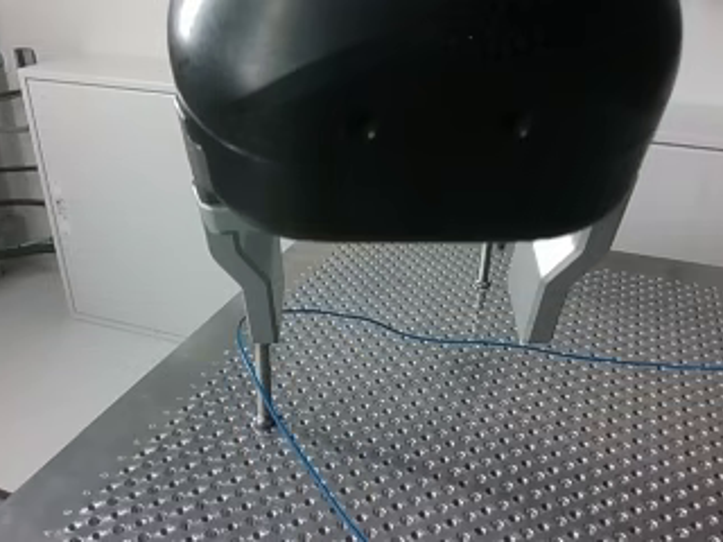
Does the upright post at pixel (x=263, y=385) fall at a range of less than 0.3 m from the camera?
Nope
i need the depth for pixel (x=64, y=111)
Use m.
Pixel (x=64, y=111) sits about 1.660 m away.
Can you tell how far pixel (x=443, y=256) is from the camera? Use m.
0.864 m.
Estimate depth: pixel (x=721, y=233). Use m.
1.257 m, roughly.
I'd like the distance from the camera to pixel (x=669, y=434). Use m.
Pixel (x=669, y=434) sits about 0.569 m away.
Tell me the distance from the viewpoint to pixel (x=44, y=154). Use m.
I'd estimate 1.742 m.
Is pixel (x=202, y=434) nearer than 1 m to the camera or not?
Yep
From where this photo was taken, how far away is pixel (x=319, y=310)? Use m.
Looks like 0.721 m.
